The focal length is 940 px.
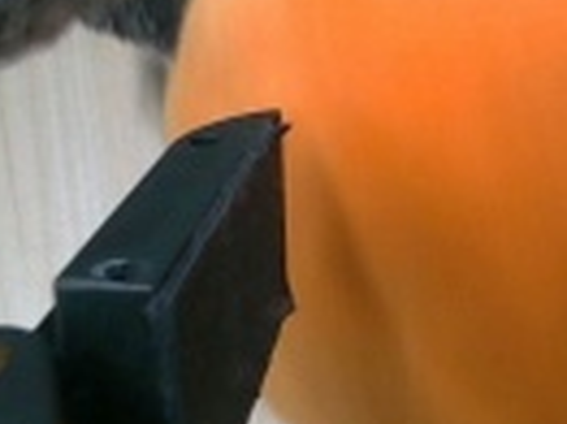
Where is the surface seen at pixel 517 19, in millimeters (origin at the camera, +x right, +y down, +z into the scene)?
(28, -23, 108)

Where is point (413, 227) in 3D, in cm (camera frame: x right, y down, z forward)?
(1.7, 0.2, 11.9)

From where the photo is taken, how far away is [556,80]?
108mm

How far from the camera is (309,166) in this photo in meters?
0.128

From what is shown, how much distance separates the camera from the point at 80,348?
72 millimetres

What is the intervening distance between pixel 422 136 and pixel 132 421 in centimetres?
5.6

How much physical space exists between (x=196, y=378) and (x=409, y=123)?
0.167 ft

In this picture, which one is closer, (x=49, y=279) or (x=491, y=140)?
(x=491, y=140)

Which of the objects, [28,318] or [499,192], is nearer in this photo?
[499,192]

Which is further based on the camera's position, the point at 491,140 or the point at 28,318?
the point at 28,318

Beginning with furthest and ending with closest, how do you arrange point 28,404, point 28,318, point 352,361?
point 28,318
point 352,361
point 28,404

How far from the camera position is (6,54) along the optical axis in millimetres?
157

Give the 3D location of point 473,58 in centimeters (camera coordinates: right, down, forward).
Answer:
(2.3, -1.8, 11.1)

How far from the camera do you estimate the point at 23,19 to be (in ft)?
0.492

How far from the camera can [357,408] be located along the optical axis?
0.138m

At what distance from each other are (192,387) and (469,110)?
0.053 meters

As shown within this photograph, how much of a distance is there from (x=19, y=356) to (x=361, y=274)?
0.065 metres

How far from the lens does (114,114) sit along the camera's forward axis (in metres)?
0.267

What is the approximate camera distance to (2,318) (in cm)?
24.2

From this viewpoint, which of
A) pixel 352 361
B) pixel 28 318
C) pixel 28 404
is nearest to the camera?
pixel 28 404

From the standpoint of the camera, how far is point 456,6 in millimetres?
110

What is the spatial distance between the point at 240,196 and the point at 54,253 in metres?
0.172
